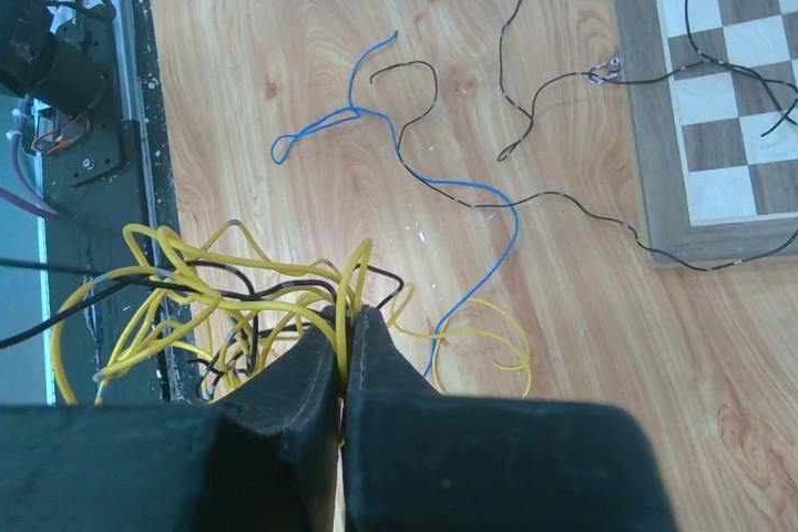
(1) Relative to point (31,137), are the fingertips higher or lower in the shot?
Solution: lower
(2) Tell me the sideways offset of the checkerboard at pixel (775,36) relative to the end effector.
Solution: right by 25.2 centimetres
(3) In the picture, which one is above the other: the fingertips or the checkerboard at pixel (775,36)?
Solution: the checkerboard at pixel (775,36)
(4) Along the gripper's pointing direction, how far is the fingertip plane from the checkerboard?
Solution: 20.6 centimetres
